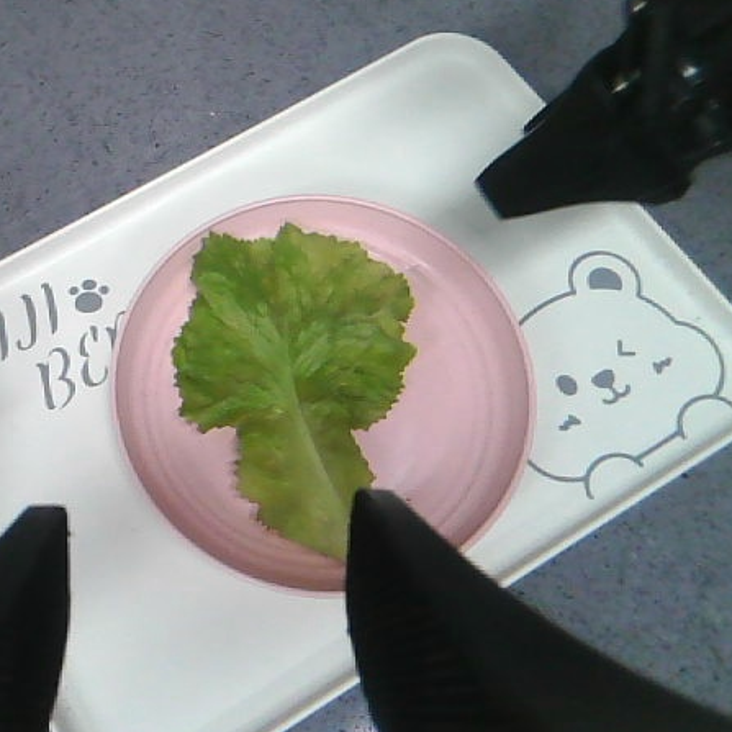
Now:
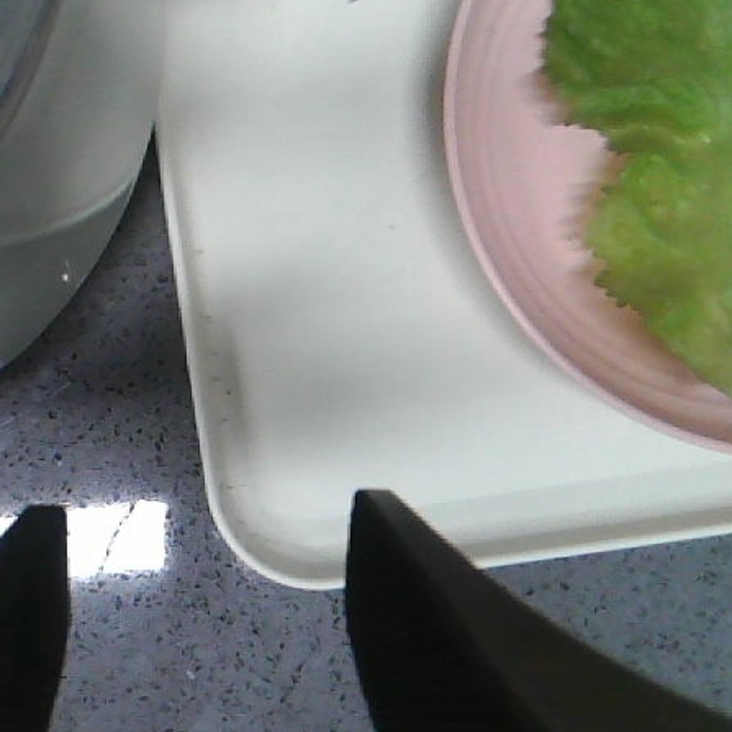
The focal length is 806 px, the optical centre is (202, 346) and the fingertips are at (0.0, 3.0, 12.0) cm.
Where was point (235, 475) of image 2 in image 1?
out of view
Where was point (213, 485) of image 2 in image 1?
out of view
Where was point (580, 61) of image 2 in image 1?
[201, 391]
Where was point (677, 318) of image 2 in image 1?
[295, 524]
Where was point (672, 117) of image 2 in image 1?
[255, 407]
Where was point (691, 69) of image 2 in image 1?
[258, 374]
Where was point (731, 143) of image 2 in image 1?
[290, 410]
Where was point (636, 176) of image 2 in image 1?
[249, 448]
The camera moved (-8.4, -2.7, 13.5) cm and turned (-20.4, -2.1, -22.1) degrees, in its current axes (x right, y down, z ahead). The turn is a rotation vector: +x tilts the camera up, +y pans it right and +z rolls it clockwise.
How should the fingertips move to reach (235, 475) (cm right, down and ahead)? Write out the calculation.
In image 1: out of view, so can't triangulate
Depth by eye ≈ 25.2 cm
Right of the camera = (x − centre x) × depth / focal length = (235 − 202) × 25.2 / 806 = 1.0 cm
Down from the camera = (y − centre y) × depth / focal length = (475 − 346) × 25.2 / 806 = 4.0 cm
Offset = (right, down, depth) − fingertips = (1.0, 4.0, 25.2) − (0.0, 3.0, 12.0) = (1.0, 1.0, 13.2) cm
Between the fingers? no
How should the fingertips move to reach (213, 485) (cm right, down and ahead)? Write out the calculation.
In image 1: out of view, so can't triangulate
Depth by eye ≈ 24.7 cm
Right of the camera = (x − centre x) × depth / focal length = (213 − 202) × 24.7 / 806 = 0.3 cm
Down from the camera = (y − centre y) × depth / focal length = (485 − 346) × 24.7 / 806 = 4.3 cm
Offset = (right, down, depth) − fingertips = (0.3, 4.3, 24.7) − (0.0, 3.0, 12.0) = (0.3, 1.3, 12.7) cm
Between the fingers? no
